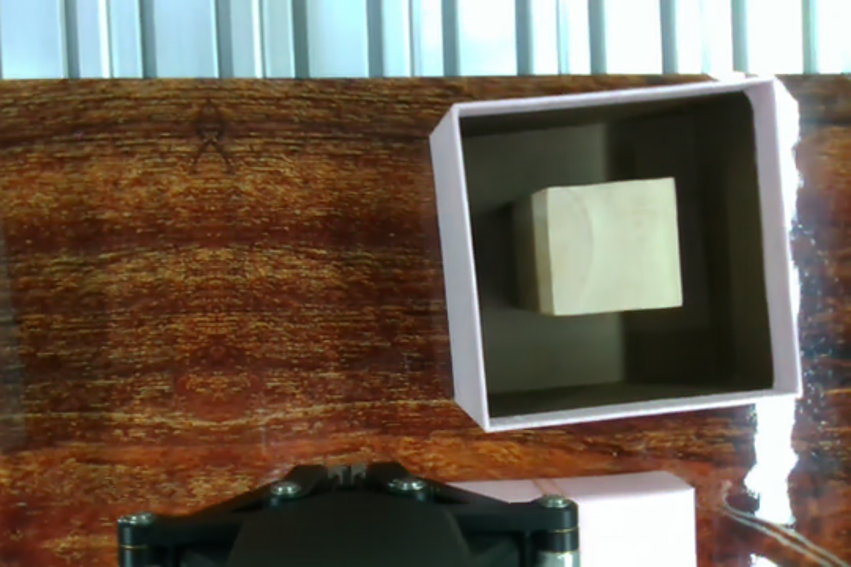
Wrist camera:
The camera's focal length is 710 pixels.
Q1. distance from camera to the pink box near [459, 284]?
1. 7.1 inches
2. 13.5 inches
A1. 2

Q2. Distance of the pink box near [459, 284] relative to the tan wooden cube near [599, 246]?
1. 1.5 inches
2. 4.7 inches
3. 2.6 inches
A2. 3

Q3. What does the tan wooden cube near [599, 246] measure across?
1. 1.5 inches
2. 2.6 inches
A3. 2

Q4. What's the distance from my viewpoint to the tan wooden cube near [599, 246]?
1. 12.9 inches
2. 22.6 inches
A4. 1

